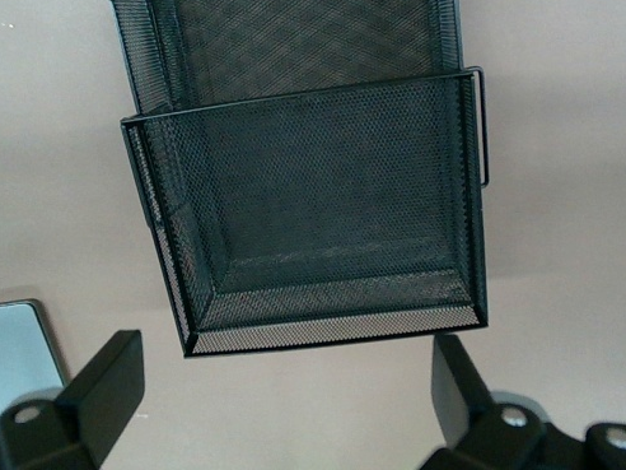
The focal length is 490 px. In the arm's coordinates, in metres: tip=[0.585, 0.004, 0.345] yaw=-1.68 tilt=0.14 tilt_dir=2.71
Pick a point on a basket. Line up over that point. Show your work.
Basket: at (306, 158)
Spot straight below the gripper: (325, 140)
Gap right in the image ≈ -0.021 m
Gap up in the image ≈ -0.018 m
Image right, in the arm's axes = (cos(yaw), sin(yaw)) = (cos(-1.68), sin(-1.68)) = (-0.109, -0.994)
Image up, in the arm's axes = (-sin(yaw), cos(yaw)) = (0.994, -0.109)
Move = gap right × image right + gap up × image up = -0.021 × (-0.109, -0.994) + (-0.018) × (0.994, -0.109) = (-0.016, 0.023) m
New position = tip + move = (0.585, 0.004) + (-0.016, 0.023) = (0.569, 0.027) m
Length of the move = √((-0.016)² + 0.023²) = 0.028 m
Lined up to begin with (within 0.02 m)? 0.028 ≥ 0.02, so no
